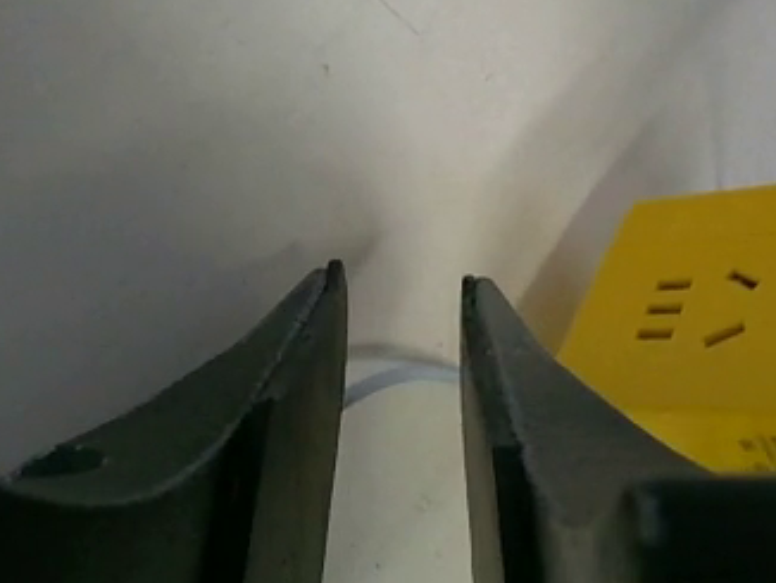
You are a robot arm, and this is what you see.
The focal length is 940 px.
Query: Is 'go left' good advice for getting the gripper to the yellow plastic block at pixel x=724, y=324, judging by the camera view?
A. no B. yes
Result: A. no
Query: Suppose the robot wants the yellow plastic block at pixel x=724, y=324 to leave its view as fast as possible. Should it rotate the camera left or right?
A. left B. right
Result: A. left
